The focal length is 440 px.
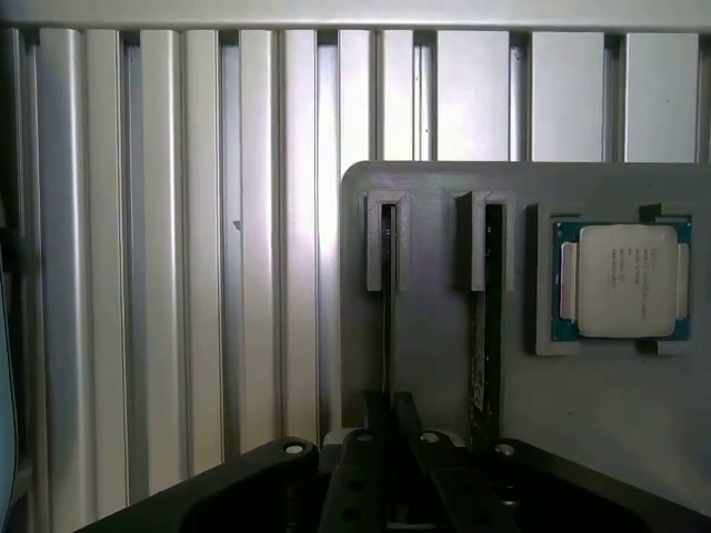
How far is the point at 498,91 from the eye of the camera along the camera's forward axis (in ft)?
0.588

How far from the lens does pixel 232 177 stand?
18.1cm

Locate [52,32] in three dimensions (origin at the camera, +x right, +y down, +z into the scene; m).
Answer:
(-0.122, -0.097, 0.175)

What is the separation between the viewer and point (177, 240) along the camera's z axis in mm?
180

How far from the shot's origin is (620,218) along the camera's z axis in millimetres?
174

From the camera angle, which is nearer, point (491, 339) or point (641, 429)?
point (491, 339)

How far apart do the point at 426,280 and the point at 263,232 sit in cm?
6.9

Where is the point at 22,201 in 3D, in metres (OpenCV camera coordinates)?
(-0.137, -0.029, 0.178)

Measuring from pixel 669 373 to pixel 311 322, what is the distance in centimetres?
14.8

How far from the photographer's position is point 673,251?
0.161 metres

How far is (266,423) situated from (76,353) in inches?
3.30

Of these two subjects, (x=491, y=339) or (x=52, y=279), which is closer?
(x=491, y=339)

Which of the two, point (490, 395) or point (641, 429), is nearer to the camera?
point (490, 395)

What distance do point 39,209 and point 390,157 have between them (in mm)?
146

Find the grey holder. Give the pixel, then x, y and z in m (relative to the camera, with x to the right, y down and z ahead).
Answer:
[428, 345], at (0.029, 0.030, 0.174)

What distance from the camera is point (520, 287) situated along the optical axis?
0.173 meters

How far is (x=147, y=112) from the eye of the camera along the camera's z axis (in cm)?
17.7

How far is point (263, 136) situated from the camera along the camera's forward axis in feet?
0.588

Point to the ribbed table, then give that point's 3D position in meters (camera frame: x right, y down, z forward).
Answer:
[168,279], at (-0.077, 0.003, 0.180)
